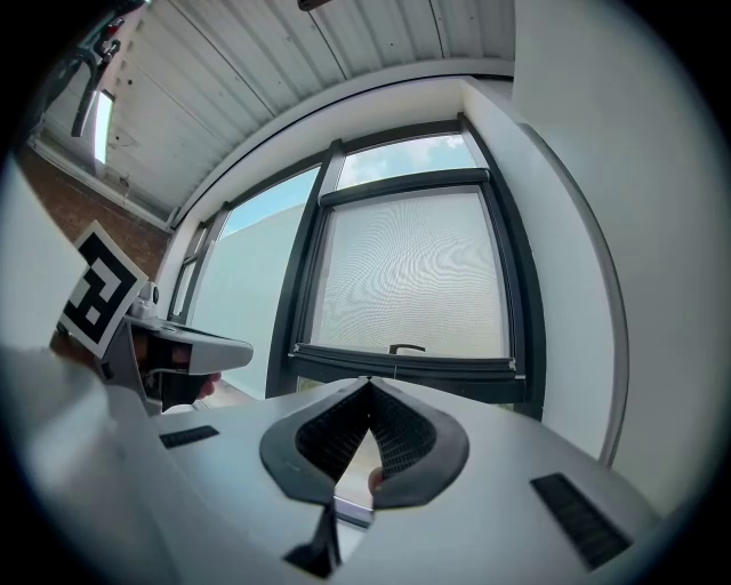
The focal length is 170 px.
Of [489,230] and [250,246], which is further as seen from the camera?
[250,246]

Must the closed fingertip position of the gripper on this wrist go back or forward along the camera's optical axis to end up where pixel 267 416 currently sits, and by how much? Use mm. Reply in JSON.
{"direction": "back", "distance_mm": 48}

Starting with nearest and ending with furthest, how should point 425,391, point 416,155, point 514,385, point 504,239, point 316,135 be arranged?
point 425,391 < point 514,385 < point 504,239 < point 416,155 < point 316,135

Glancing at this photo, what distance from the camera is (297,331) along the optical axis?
2.225 ft

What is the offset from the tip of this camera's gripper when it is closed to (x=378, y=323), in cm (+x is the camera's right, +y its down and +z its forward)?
(4.5, 6.5, 54.7)

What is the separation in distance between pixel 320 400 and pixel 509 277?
623 mm

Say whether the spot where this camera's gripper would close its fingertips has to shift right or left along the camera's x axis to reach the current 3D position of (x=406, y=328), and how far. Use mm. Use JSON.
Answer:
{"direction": "right", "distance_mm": 143}

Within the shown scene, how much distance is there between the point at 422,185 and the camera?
682mm

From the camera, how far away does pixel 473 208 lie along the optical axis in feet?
2.174

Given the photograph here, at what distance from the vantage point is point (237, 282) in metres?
1.090

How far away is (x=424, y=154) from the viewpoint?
2.887ft

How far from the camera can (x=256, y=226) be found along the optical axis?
1.218 m

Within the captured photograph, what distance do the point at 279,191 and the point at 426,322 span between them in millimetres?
1631

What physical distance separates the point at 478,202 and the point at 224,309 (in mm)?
1724

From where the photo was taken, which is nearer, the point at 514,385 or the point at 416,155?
the point at 514,385

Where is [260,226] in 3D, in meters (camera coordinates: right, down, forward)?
(-0.851, -0.525, 1.184)

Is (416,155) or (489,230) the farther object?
(416,155)

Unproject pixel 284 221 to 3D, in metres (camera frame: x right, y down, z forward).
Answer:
(-0.576, -0.496, 1.066)

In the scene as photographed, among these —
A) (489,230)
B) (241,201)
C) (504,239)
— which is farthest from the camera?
(241,201)

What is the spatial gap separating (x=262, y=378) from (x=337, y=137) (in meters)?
1.729

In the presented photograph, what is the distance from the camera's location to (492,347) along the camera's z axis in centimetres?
49.0

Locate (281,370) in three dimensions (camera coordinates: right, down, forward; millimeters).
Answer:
(-354, 315, 622)

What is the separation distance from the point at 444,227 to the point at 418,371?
0.584 m

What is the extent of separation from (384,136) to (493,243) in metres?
1.139

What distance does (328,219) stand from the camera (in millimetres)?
880

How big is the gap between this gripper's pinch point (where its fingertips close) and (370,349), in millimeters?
549

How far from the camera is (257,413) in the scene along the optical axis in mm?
59
